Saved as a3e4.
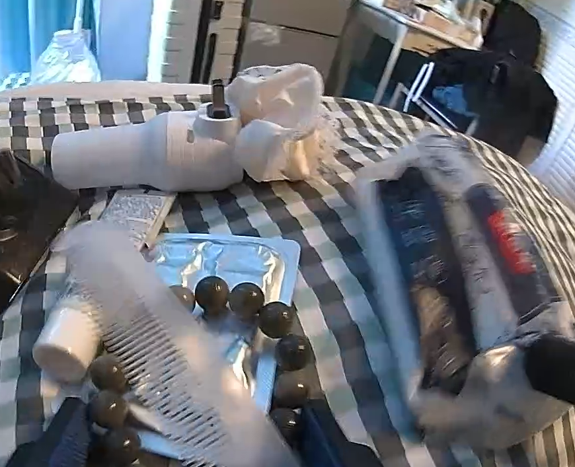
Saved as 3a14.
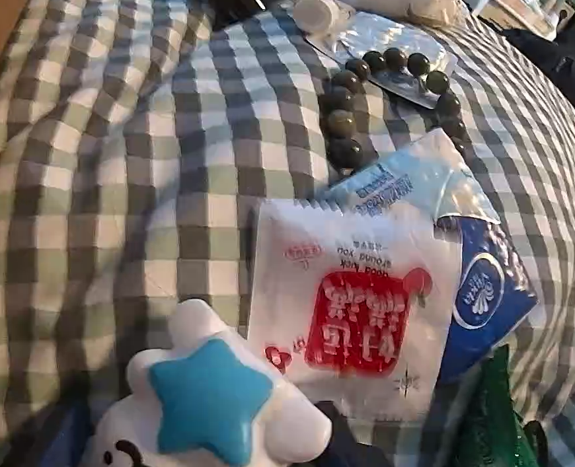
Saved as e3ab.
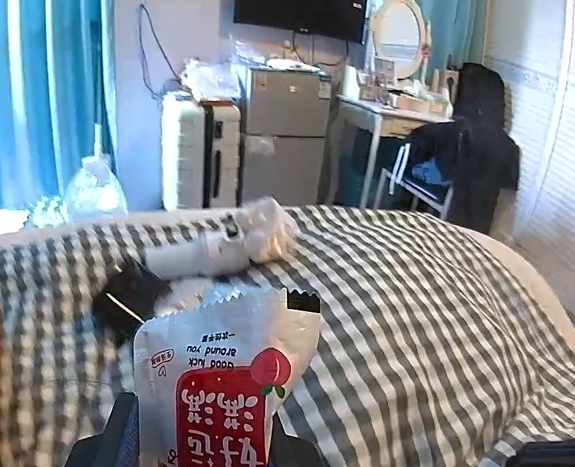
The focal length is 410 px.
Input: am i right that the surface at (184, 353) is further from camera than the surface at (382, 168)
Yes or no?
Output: No.
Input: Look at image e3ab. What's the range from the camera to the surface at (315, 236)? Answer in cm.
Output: Approx. 47 cm.
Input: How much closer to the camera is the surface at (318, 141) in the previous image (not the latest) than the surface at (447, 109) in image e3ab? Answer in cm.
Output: 189 cm.
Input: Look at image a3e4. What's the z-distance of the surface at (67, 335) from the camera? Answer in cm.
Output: Approx. 11 cm.
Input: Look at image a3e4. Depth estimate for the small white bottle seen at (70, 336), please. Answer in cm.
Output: Approx. 11 cm.
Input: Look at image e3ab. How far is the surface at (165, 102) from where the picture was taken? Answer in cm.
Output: Approx. 173 cm.
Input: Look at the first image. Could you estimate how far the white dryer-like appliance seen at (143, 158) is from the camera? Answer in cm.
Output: Approx. 19 cm.
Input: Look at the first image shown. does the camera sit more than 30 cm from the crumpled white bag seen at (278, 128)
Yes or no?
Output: No.
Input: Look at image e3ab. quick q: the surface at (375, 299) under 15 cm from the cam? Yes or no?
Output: No.
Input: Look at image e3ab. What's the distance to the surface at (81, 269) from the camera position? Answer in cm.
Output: Approx. 39 cm.
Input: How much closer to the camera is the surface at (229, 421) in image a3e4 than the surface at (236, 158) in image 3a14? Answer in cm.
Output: 3 cm.
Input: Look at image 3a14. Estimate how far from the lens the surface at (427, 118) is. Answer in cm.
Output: Approx. 18 cm.
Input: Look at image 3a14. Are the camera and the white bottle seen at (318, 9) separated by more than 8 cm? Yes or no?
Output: Yes.
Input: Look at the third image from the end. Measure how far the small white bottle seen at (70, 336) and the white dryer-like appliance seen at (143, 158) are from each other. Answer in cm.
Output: Approx. 10 cm.
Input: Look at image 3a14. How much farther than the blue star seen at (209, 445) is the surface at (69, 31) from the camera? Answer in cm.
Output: Approx. 8 cm.
